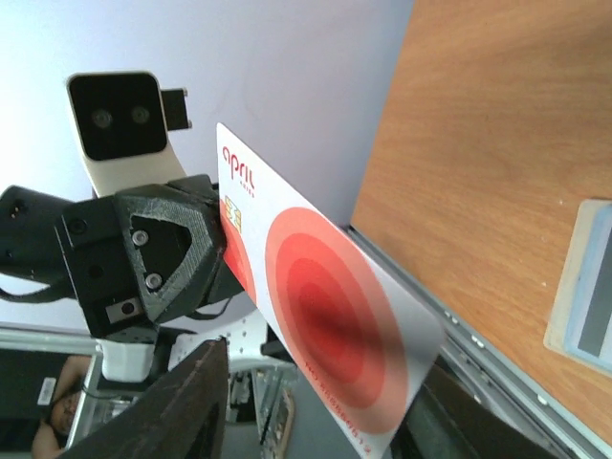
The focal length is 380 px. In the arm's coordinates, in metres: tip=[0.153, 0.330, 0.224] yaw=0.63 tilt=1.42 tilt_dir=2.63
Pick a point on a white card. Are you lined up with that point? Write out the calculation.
White card: pixel (364, 341)
Spot straight below the gripper: (314, 361)
Offset right in the image ≈ 0.025 m
Offset up in the image ≈ -0.003 m
Image right, in the arm's axes = (cos(yaw), sin(yaw)) = (cos(0.63), sin(0.63)) = (0.808, 0.589)
Image up, in the arm's axes = (-sin(yaw), cos(yaw)) = (-0.589, 0.808)
Move = offset right · image right + offset up · image up = 0.025 · (0.808, 0.589) + (-0.003) · (-0.589, 0.808) = (0.022, 0.012) m
Goal = tip + move = (0.153, 0.330) + (0.022, 0.012) = (0.175, 0.342) m
Length of the move = √(0.022² + 0.012²) = 0.025 m
Lined up (within 0.02 m)? 0.025 ≥ 0.02, so no
